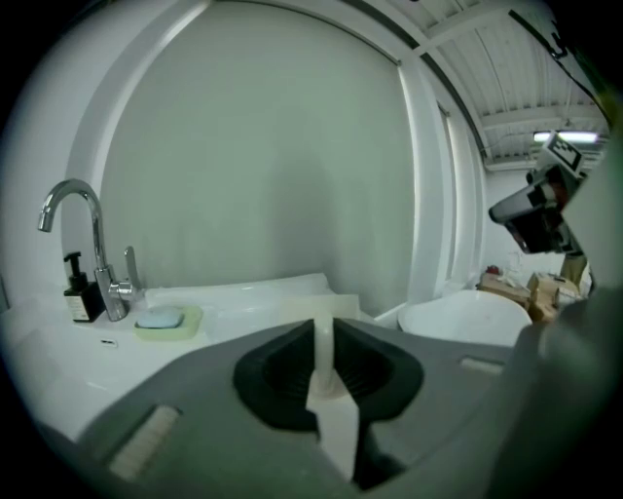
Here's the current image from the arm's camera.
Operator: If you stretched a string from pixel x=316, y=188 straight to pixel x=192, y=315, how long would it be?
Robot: Approx. 20.2 inches
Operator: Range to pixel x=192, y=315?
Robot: Approx. 8.4 inches
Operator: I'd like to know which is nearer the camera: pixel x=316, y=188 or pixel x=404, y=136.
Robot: Pixel x=316, y=188
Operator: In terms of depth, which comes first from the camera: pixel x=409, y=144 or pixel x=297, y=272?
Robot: Pixel x=297, y=272
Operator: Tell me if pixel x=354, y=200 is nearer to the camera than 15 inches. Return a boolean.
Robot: False
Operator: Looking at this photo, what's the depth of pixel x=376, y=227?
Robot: Approx. 26.1 inches
